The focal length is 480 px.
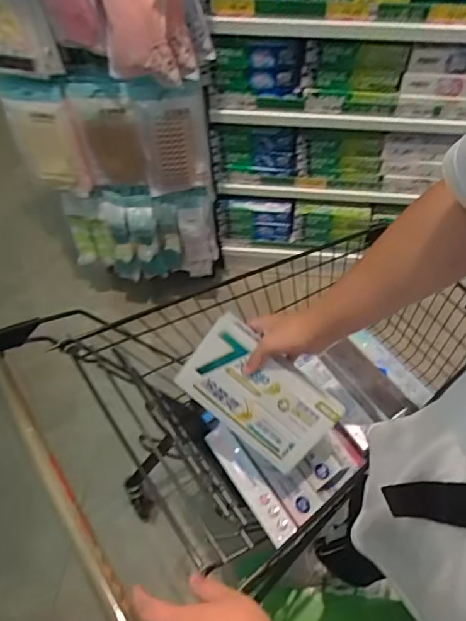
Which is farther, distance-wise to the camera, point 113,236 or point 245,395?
point 113,236

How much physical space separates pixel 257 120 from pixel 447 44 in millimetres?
475

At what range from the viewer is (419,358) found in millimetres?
1046

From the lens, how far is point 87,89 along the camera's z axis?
1.124 m

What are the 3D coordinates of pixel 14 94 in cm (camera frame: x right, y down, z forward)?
(-48.9, -48.0, 113.3)

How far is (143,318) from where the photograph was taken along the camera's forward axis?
78.7cm

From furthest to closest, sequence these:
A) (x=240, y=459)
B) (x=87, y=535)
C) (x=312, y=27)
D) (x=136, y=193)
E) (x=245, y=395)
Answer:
1. (x=136, y=193)
2. (x=312, y=27)
3. (x=240, y=459)
4. (x=245, y=395)
5. (x=87, y=535)

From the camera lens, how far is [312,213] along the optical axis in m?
1.525

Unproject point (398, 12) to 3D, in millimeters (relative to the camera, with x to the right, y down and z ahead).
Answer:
(356, -631, 1058)

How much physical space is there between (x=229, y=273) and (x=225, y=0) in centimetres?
82.5

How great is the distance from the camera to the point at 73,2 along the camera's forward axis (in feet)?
3.232

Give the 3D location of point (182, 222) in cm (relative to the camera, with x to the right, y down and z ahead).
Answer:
(-14.2, -24.5, 137.7)

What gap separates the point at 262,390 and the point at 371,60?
0.899m

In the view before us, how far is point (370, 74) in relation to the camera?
1182 mm

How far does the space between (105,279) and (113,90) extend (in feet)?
2.277

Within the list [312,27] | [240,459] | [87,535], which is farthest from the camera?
[312,27]

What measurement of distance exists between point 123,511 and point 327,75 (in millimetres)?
1260

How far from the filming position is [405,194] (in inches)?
56.88

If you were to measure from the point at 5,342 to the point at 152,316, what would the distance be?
0.226 metres

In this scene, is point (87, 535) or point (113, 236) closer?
point (87, 535)

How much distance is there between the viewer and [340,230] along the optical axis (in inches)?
61.63

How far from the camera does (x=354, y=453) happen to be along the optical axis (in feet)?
2.564

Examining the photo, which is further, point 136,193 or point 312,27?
point 136,193
